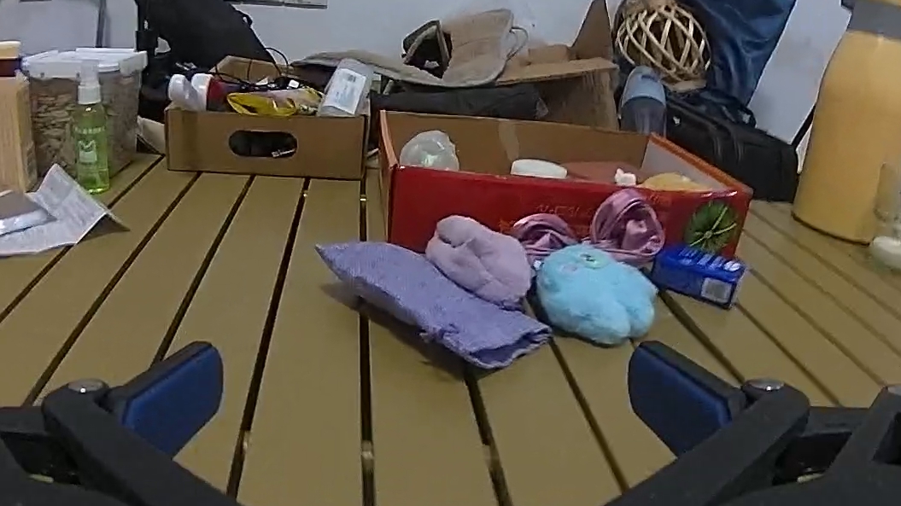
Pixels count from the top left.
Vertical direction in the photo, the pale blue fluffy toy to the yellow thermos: up.
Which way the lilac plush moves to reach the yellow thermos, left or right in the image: right.
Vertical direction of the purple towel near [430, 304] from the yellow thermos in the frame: down
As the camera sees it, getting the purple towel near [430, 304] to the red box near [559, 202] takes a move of 10.2 centimeters to the right, 5.5 centimeters up and 13.5 centimeters forward.
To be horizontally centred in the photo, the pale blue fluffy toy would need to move left.
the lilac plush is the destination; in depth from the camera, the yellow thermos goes closer
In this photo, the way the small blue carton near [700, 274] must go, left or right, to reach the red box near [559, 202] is left.
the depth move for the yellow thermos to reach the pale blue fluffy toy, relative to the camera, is closer
